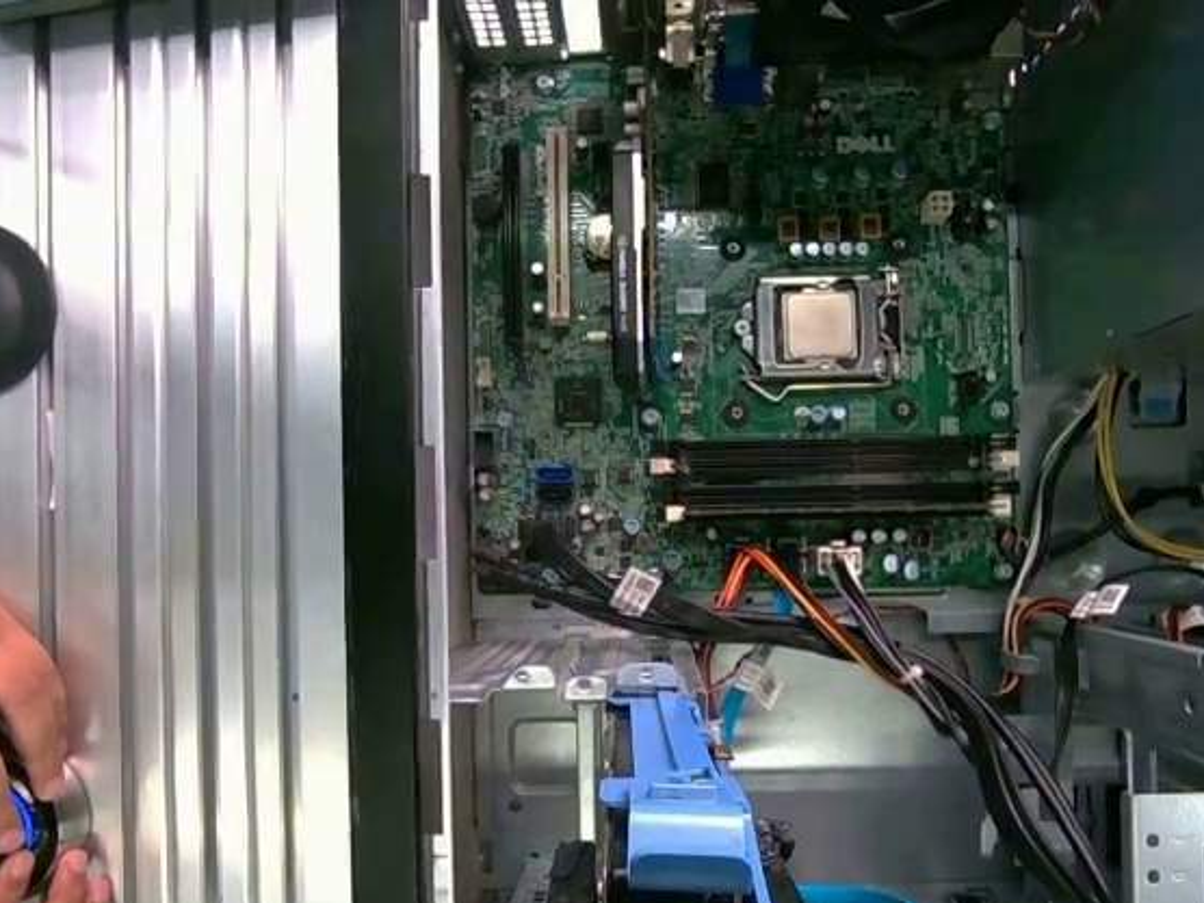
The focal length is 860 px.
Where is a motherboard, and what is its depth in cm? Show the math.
Position in the image: (739, 334)
Opposite edges: (470, 326), (1010, 326)
Size in the image = 1010 − 470 = 540 px
Physical size ≈ 24.4 cm
Depth = focal length × physical size ÷ size in the image = 860 × 24.4 ÷ 540 = 38.9 cm
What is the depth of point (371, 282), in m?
0.23
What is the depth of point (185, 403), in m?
0.41
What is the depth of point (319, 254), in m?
0.41
